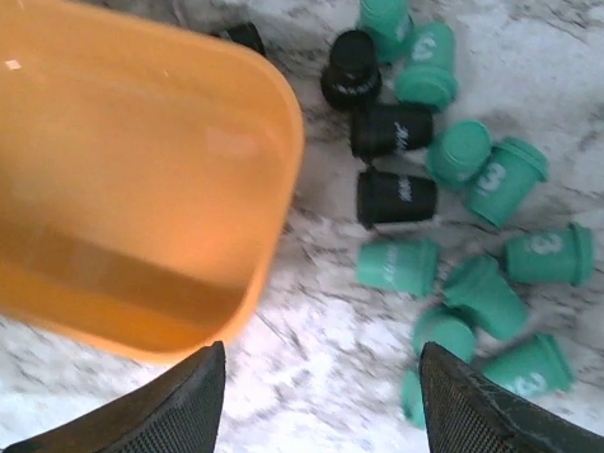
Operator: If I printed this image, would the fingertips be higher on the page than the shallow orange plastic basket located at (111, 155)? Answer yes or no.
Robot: No
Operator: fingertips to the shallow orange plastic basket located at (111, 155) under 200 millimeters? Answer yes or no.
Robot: No
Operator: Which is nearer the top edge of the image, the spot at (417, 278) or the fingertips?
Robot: The spot at (417, 278)
